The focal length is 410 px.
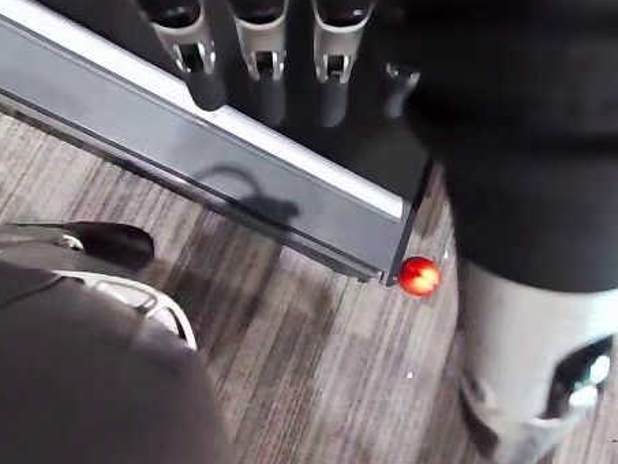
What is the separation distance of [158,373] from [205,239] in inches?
18.05

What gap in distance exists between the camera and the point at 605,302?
0.072m

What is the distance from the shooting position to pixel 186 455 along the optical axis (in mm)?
114

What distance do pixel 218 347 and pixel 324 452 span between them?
21.1 cm

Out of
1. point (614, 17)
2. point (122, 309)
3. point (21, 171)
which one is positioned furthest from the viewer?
point (21, 171)

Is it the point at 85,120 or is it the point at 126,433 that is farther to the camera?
the point at 85,120

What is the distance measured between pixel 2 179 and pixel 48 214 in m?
0.070

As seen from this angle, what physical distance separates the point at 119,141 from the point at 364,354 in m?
0.441

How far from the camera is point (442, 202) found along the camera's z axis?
2.217 ft

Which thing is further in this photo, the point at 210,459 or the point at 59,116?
the point at 59,116

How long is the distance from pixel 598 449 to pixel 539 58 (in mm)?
897

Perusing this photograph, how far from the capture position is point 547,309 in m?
0.074

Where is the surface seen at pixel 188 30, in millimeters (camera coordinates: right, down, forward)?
(-36, -60, 121)

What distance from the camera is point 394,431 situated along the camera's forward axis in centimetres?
62.4

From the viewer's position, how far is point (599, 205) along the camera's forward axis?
0.060m

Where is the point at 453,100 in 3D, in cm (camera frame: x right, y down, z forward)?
(2.2, -2.0, 6.2)

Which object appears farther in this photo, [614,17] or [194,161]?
[194,161]

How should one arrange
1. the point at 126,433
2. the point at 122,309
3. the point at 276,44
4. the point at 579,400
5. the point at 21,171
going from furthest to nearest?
the point at 21,171, the point at 122,309, the point at 276,44, the point at 126,433, the point at 579,400

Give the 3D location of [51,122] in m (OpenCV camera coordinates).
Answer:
(-0.278, -0.119, 0.445)

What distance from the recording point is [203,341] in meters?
0.571

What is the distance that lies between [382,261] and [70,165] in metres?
0.426

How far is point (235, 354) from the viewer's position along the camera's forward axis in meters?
0.580

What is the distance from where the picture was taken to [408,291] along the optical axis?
2.001ft
